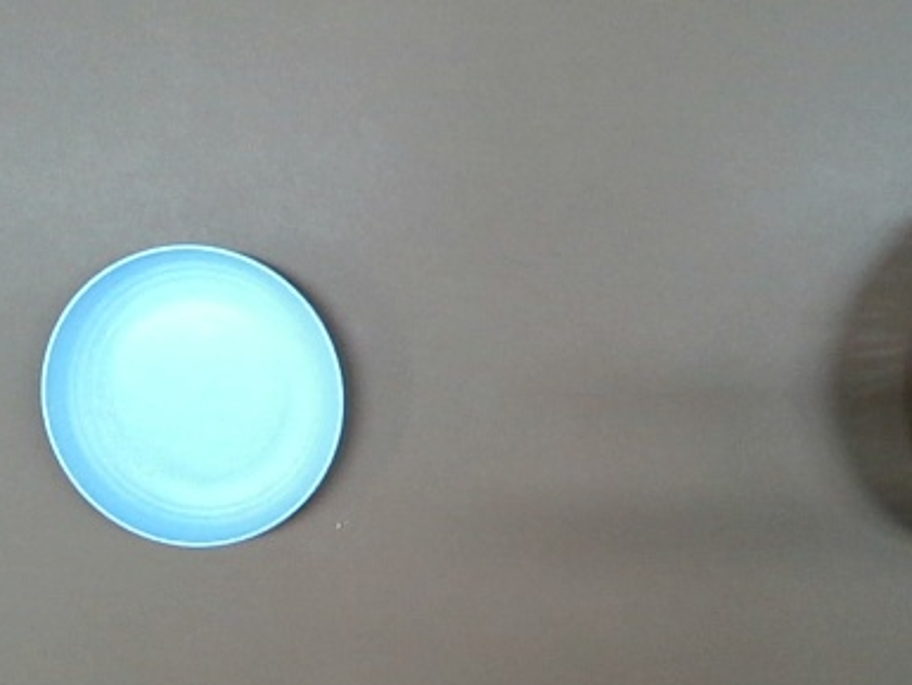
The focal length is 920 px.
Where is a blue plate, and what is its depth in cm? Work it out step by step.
Pixel: (195, 382)
Edge pixels: (193, 245), (193, 546)
Span in pixels = 546 - 245 = 301 px
Physical span ≈ 19.9 cm
Depth = focal length · physical span / span in pixels = 920 · 19.9 / 301 = 60.8 cm
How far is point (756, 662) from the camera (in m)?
0.648
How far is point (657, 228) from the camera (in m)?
0.603
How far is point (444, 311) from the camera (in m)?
0.613
